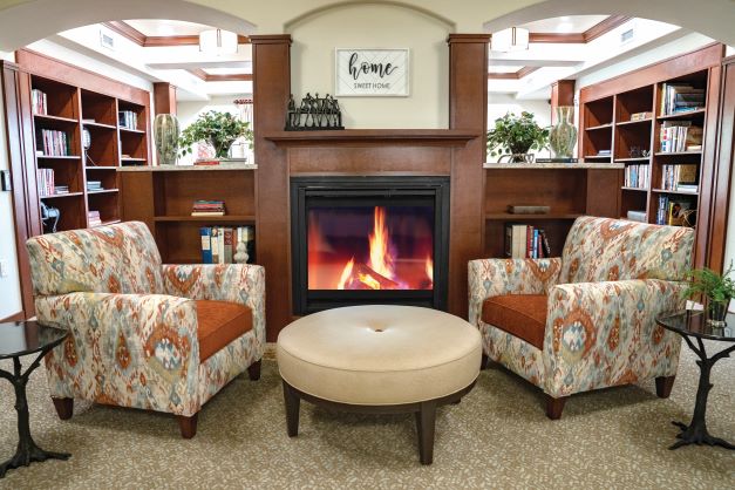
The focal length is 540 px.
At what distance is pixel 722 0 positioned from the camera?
11.0 feet

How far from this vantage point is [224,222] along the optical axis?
3.88 meters

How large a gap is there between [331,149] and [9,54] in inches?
104

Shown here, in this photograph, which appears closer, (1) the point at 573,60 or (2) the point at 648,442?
(2) the point at 648,442

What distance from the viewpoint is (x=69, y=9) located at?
352 centimetres

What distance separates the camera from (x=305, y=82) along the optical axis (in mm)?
3611

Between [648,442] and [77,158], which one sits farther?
[77,158]

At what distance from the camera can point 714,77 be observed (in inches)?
174

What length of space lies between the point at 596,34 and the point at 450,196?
3540 mm

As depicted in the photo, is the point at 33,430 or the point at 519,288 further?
the point at 519,288

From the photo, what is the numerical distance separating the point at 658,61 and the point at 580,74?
1.62 meters

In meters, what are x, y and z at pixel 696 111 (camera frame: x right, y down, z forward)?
(2.83, -1.14, 4.66)

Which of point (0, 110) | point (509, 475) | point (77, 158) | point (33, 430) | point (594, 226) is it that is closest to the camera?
point (509, 475)

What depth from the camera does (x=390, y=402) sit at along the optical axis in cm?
201

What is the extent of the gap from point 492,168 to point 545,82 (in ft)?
14.7

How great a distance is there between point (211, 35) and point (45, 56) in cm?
143

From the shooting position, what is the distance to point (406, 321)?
8.12ft

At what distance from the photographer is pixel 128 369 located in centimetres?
231

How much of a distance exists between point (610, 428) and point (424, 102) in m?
2.26

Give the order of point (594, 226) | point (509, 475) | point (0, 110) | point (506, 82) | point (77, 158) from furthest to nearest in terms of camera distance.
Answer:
point (506, 82)
point (77, 158)
point (0, 110)
point (594, 226)
point (509, 475)

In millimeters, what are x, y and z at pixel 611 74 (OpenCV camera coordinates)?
(2738, -1916, 6078)

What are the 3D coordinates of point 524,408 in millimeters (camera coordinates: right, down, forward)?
(761, 792, 2621)

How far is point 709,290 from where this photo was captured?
2.18 m
